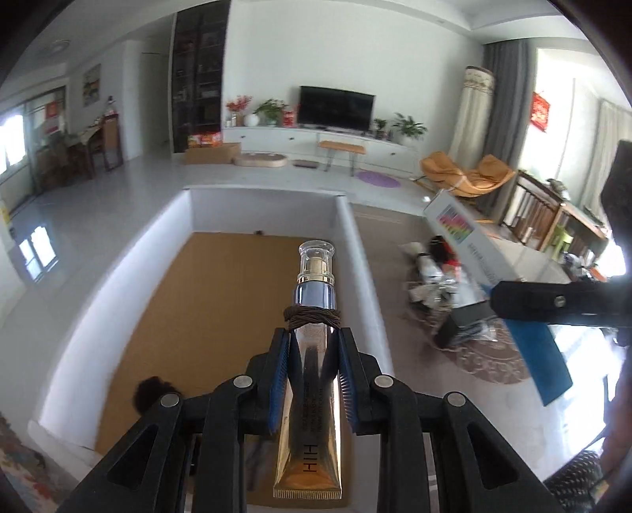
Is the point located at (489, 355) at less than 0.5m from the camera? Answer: Yes
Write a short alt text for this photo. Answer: Black gripper holding a shiny tube in a living room
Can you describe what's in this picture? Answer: A black gripper holds a shiny gold and silver tube over a white-sided box with a brown base, with a bright living room, a television and a tan chair in the background.
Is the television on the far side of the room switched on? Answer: No, its screen is dark.
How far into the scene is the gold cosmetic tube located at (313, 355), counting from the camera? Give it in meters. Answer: Its depth is about 0.11m.
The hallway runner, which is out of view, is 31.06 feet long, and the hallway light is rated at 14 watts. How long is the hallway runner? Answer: 31.06 feet
